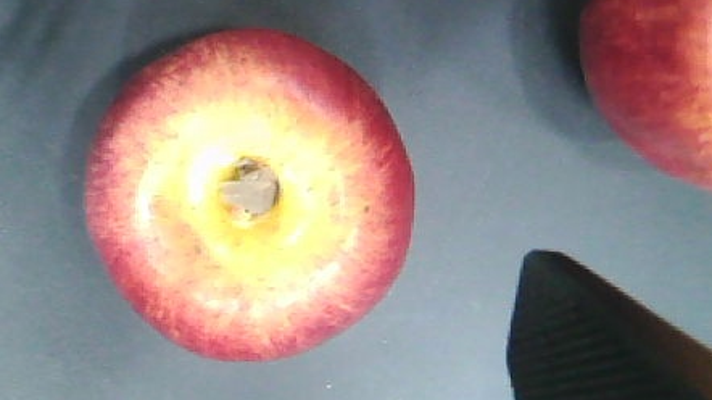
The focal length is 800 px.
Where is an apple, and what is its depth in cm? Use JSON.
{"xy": [250, 184], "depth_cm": 17.0}
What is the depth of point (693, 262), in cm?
25.4
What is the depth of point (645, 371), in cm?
8.9
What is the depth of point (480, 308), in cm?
25.0
